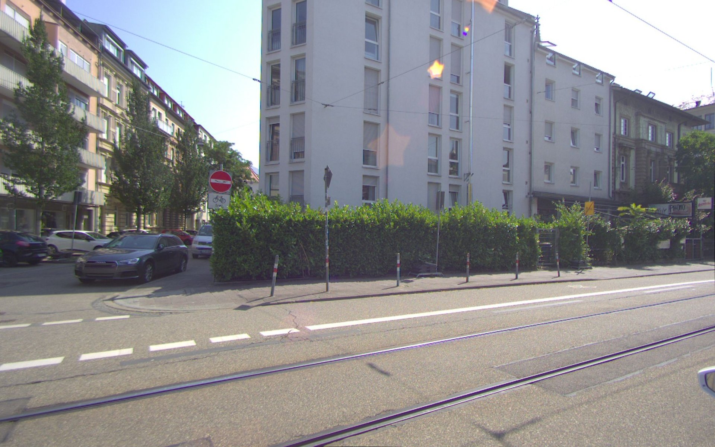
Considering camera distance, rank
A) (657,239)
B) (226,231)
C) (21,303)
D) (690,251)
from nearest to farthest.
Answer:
(21,303), (226,231), (657,239), (690,251)

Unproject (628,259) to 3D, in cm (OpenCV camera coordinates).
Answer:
(1507, 181, 2059)

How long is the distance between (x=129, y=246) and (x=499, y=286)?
11.1 meters

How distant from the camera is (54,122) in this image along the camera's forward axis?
17694 millimetres

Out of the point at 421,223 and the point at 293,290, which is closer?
the point at 293,290

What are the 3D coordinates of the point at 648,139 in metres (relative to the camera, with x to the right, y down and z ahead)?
(26.62, -7.65, 33.87)

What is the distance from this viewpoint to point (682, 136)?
31.5 m

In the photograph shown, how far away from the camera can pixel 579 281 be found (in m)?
12.0

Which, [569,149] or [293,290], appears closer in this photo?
[293,290]

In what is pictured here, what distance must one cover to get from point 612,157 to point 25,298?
37.8 m

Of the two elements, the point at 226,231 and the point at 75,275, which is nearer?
the point at 226,231

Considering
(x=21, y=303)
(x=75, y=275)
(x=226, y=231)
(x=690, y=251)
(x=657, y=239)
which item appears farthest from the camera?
(x=690, y=251)

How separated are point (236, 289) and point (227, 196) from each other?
271 centimetres

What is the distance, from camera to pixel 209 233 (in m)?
20.7

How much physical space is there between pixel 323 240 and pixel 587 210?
14.8 m

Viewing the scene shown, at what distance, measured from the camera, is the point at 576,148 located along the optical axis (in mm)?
28276

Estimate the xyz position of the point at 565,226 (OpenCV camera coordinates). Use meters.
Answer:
(10.05, 0.01, 17.98)

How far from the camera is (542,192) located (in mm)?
25061

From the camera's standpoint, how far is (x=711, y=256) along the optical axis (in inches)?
996

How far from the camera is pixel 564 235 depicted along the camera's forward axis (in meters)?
17.5

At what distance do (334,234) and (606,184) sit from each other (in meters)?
28.6

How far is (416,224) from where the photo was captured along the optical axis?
42.7 feet

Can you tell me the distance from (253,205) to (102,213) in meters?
28.6
